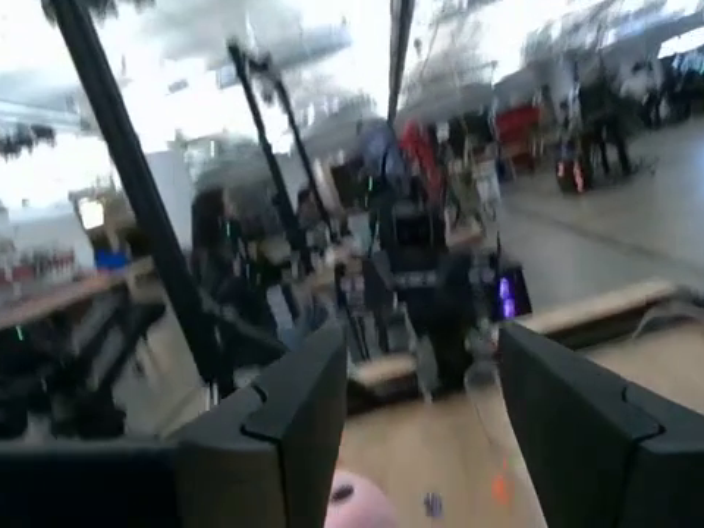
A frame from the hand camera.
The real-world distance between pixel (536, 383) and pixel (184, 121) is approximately 16.4 ft.
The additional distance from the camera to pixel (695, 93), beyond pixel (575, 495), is 15.5 ft.
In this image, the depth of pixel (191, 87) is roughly 14.8 ft.
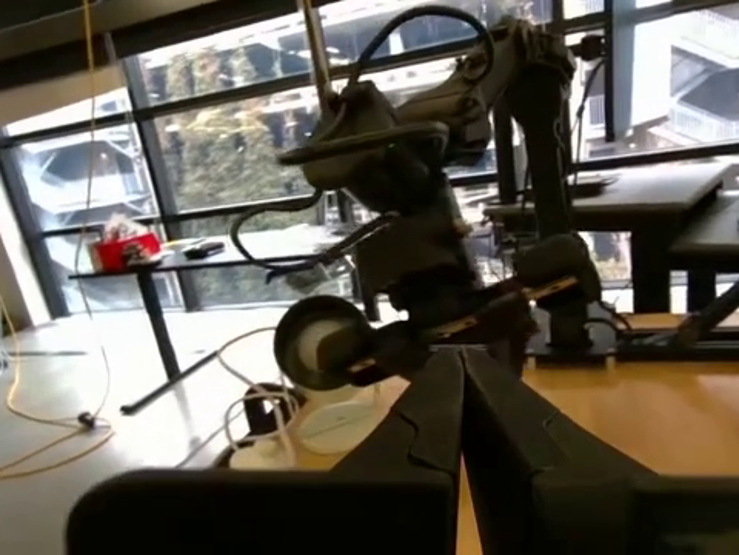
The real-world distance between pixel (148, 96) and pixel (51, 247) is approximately 5.0 ft.
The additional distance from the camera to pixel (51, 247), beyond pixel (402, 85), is 3.8 ft.
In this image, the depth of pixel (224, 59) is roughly 10.7 ft.
